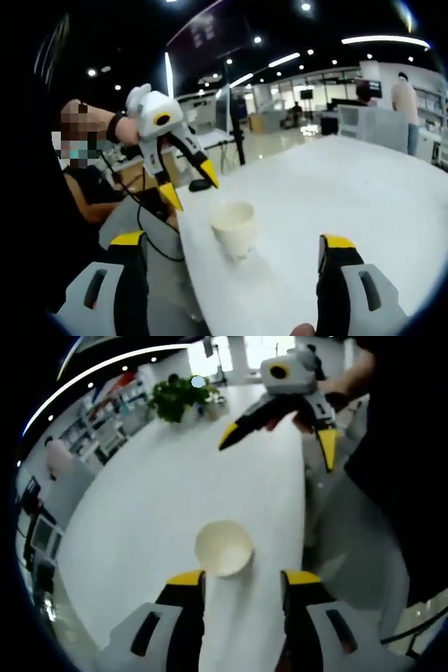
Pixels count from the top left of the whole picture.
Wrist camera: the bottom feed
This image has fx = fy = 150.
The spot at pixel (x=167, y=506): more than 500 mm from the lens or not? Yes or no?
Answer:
no
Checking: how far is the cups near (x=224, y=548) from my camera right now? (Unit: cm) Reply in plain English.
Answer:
Seen from the camera, the cups near (x=224, y=548) lies at a depth of 17.5 cm.
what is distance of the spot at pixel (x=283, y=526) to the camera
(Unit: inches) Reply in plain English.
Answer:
In camera coordinates, the spot at pixel (x=283, y=526) has a depth of 11.9 in.
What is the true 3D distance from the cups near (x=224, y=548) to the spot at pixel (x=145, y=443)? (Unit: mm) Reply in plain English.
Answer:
The real-world distance between the cups near (x=224, y=548) and the spot at pixel (x=145, y=443) is approximately 870 mm.
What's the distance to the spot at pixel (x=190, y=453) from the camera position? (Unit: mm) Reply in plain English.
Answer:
The camera is separated from the spot at pixel (x=190, y=453) by 516 mm.
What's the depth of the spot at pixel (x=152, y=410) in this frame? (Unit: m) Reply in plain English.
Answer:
The spot at pixel (x=152, y=410) has a depth from the camera of 0.531 m.
